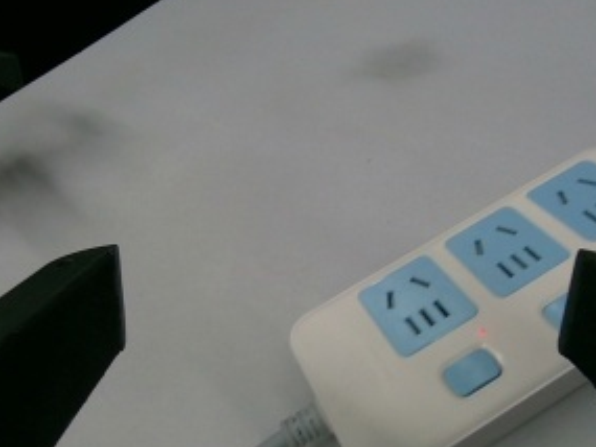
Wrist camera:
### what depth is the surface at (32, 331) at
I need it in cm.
Approximately 6.6 centimeters.

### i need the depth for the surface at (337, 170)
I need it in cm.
It's 28.1 centimeters away.

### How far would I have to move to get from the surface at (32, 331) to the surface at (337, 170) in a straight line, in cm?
I get 23.0 centimeters.

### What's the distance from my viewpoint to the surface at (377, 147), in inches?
Roughly 11.2 inches.

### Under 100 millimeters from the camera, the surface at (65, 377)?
yes

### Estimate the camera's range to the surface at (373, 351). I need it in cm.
It's about 16.8 centimeters away.

